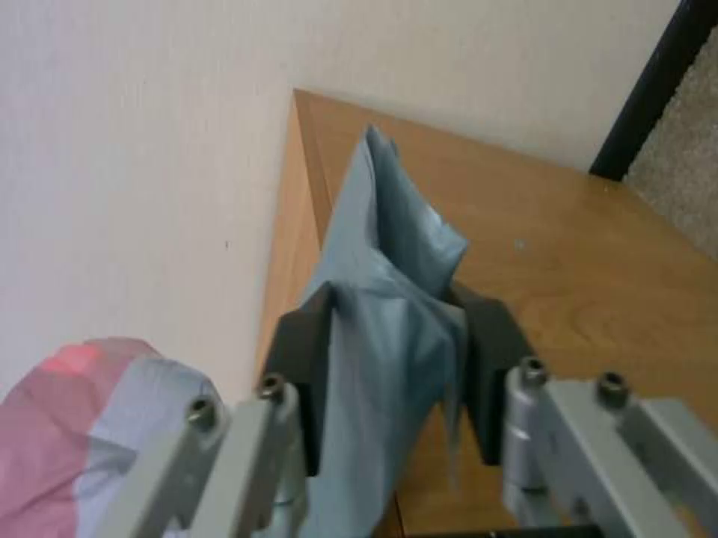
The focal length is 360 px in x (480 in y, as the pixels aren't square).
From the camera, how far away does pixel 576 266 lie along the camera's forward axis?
279 millimetres

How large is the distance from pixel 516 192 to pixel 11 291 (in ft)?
1.69

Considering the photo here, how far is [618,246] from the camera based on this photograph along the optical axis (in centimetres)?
33.5

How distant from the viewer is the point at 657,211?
0.45 m

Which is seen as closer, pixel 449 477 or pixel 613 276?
pixel 449 477

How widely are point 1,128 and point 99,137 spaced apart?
0.229ft

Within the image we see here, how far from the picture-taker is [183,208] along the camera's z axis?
1.240 feet

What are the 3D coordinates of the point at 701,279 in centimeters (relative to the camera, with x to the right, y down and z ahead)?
(32.8, 0.6, 34.5)

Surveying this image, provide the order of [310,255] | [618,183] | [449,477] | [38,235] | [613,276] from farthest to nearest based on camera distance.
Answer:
[618,183]
[38,235]
[613,276]
[310,255]
[449,477]

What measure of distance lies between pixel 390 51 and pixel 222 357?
359 millimetres

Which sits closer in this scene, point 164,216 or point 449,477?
point 449,477

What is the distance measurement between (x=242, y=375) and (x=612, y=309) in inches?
17.57

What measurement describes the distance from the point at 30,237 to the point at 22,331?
0.335 ft

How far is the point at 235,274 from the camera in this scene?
0.43 meters

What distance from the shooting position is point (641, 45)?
42.9 cm

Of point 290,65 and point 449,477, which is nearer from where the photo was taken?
point 449,477

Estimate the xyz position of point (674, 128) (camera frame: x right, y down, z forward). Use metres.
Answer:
(0.388, -0.132, 0.442)

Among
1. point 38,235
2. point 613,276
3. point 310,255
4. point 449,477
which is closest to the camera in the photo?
point 449,477

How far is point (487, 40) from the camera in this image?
1.237 feet

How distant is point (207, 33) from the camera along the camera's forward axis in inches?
12.16

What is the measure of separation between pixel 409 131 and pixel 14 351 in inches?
18.76

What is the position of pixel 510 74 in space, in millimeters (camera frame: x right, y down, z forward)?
(168, -165, 403)

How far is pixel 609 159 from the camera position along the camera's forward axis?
0.47m
